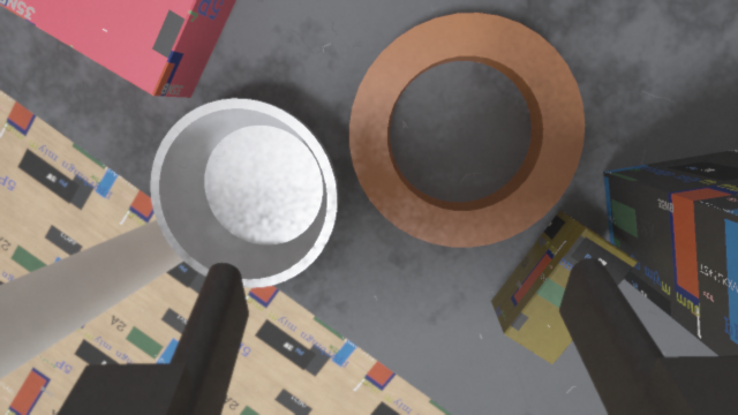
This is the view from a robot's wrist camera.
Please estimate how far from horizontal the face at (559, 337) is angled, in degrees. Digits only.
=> 0
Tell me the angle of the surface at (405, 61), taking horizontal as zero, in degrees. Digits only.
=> 0
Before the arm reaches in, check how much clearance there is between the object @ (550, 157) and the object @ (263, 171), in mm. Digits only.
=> 10
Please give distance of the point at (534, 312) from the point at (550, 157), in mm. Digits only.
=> 76
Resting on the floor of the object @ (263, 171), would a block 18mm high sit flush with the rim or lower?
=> Yes
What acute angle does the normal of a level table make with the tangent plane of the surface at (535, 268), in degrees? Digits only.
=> 0
